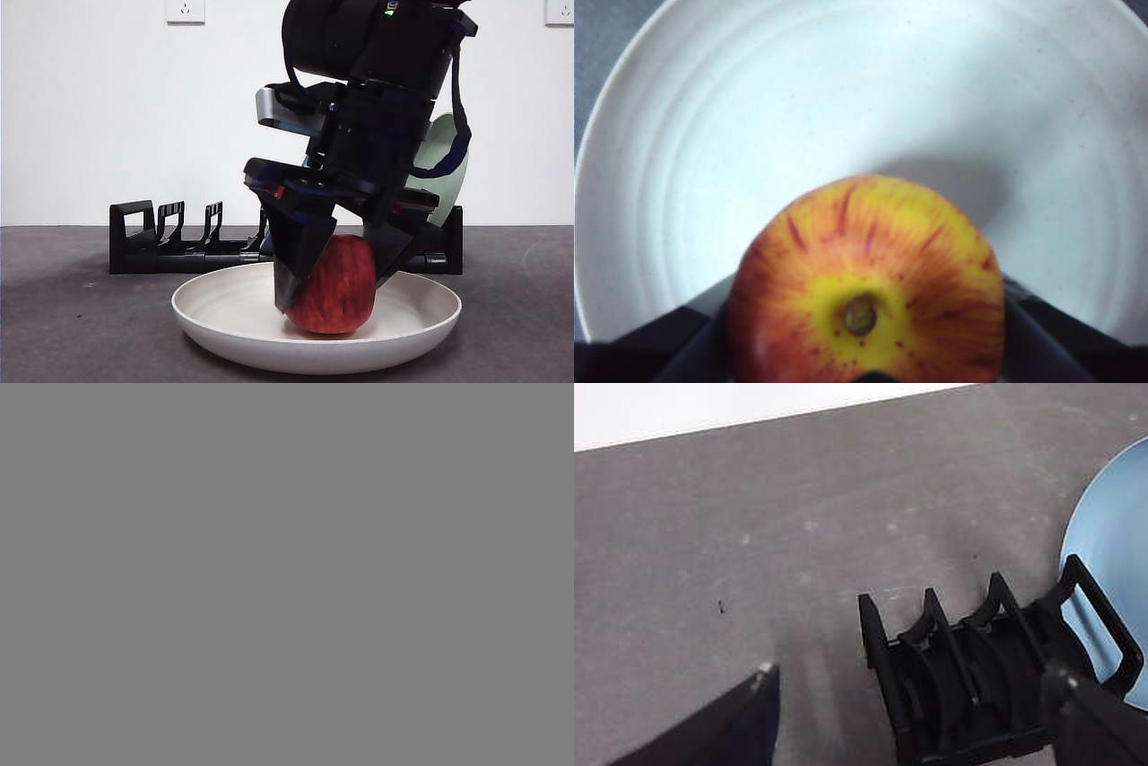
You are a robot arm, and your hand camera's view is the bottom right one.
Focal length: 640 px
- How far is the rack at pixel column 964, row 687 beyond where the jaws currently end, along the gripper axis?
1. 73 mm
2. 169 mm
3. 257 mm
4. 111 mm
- 3. 257 mm
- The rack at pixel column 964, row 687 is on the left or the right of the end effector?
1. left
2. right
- 2. right
